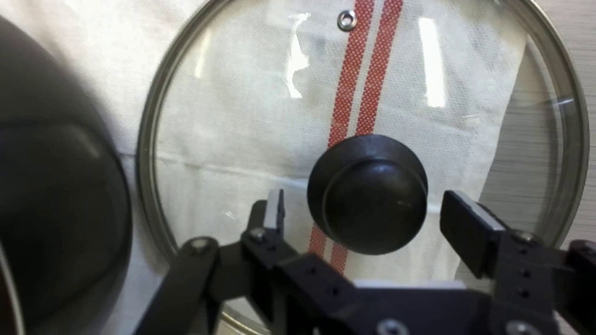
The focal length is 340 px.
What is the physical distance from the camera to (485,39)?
0.595 feet

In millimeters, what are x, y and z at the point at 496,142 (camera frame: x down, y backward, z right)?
(-15, -195, 112)

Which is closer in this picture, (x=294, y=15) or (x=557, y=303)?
(x=557, y=303)

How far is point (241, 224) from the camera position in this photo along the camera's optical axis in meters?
0.210

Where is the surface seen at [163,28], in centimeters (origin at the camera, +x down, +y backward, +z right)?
(-7.5, -18.3, -7.3)

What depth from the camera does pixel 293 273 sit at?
9.1 cm

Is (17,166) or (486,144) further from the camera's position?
(486,144)

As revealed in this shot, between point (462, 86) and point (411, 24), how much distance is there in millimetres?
44

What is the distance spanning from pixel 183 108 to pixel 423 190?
135 millimetres

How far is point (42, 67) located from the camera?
149 mm

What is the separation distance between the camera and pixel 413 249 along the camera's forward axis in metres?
0.212

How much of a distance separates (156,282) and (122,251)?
5.3cm

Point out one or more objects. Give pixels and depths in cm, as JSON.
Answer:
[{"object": "knob", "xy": [369, 195], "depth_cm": 14.4}]

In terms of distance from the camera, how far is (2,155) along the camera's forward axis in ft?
0.355

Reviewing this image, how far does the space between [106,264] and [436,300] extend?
14.2cm

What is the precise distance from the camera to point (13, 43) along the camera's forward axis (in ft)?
0.468

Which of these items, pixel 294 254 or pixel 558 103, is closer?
pixel 294 254

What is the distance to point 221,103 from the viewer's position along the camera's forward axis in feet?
0.629
